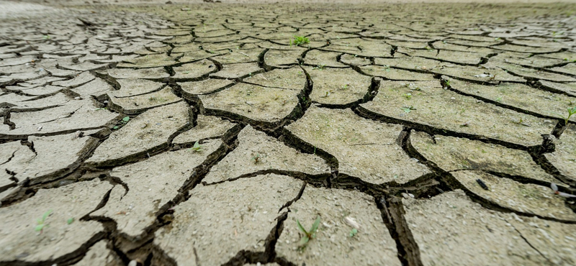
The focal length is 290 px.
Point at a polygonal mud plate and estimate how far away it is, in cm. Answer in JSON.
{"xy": [454, 113], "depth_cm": 58.4}
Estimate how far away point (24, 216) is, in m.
0.37
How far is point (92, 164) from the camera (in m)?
0.46
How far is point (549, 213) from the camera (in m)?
0.37
